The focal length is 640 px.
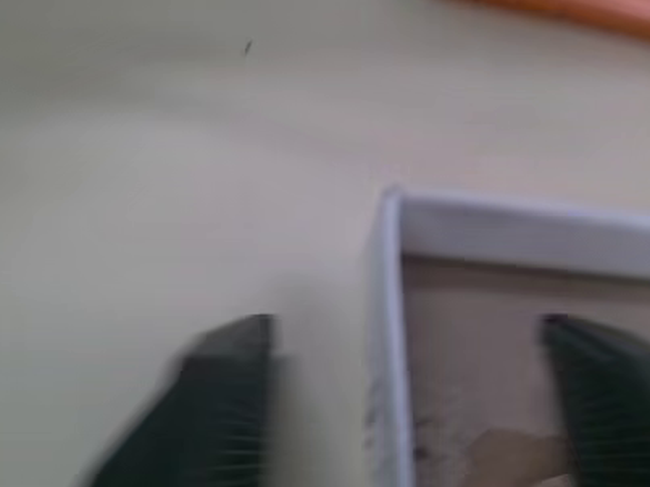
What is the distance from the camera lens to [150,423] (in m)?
0.071

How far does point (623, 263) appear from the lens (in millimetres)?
127

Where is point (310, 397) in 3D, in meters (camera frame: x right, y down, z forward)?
(-0.002, 0.025, 0.102)

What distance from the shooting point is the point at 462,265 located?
119 millimetres

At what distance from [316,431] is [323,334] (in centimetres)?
1.7

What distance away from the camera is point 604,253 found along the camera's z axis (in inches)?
4.90

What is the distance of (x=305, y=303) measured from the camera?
0.110 metres

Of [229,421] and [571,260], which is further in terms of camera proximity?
[571,260]

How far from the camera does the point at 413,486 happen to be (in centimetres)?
9.6

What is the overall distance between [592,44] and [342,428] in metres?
0.139

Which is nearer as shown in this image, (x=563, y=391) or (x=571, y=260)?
(x=563, y=391)

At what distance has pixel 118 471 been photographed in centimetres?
6.8

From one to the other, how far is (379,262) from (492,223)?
0.024 metres

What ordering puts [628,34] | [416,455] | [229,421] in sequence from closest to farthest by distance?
[229,421] → [416,455] → [628,34]

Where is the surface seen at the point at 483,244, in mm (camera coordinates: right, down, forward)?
(29, 0, 117)

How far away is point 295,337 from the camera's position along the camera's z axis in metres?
0.107

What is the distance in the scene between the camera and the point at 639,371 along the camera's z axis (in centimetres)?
7.3

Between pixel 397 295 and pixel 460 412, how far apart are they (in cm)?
2.3

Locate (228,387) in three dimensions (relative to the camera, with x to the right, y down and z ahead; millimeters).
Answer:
(-11, 17, 74)

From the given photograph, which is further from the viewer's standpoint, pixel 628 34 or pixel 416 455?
pixel 628 34

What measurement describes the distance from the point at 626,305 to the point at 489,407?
4.4 centimetres

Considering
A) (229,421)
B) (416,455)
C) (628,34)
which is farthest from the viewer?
(628,34)
